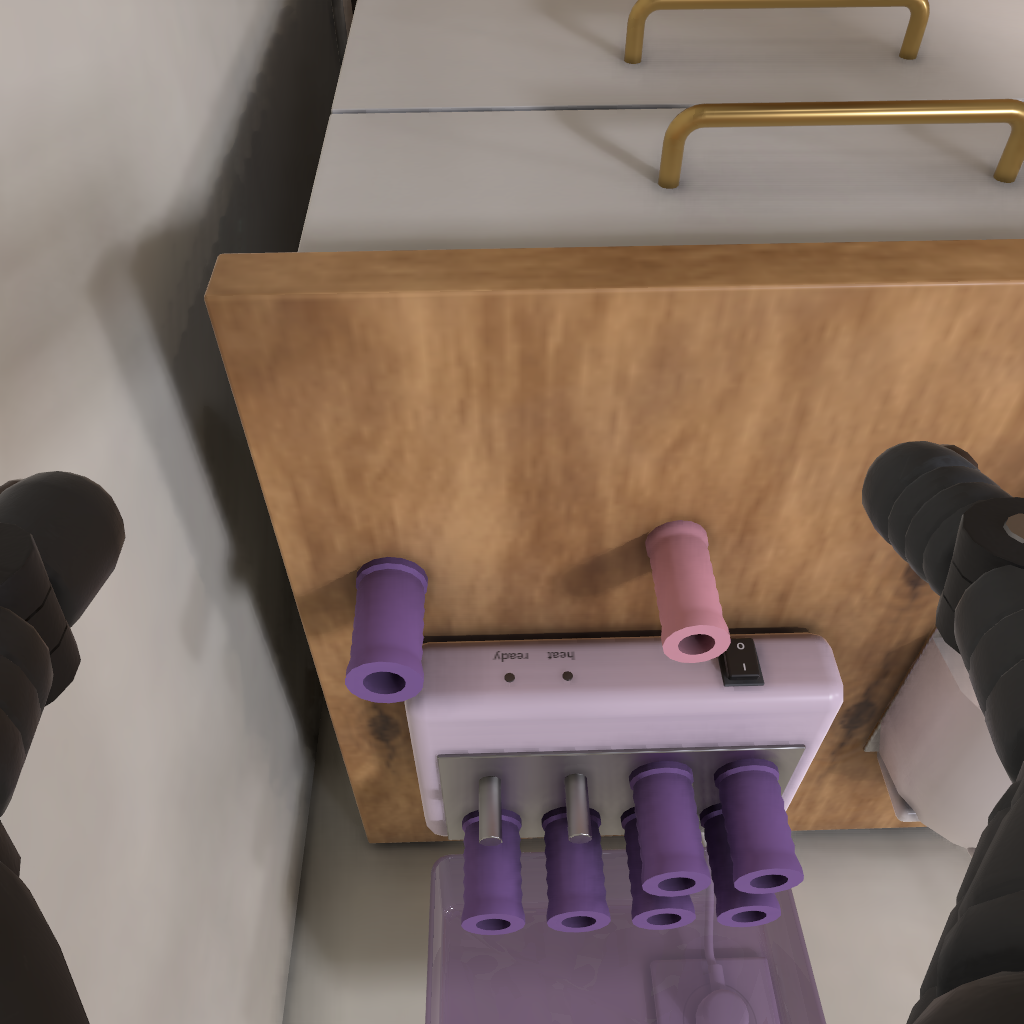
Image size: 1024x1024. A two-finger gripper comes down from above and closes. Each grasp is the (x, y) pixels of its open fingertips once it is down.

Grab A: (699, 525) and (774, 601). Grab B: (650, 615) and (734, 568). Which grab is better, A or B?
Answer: B

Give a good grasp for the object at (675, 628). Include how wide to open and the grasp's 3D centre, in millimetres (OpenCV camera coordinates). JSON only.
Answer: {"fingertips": [[630, 598], [741, 579]], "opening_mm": 51, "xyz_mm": [80, 36, 418]}

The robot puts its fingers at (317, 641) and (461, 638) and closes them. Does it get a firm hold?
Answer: Yes

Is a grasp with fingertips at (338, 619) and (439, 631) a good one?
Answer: Yes

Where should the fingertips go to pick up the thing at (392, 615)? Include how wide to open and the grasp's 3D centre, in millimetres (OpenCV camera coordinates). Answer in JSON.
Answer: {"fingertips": [[327, 624], [448, 631]], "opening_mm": 57, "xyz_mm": [-59, 56, 434]}

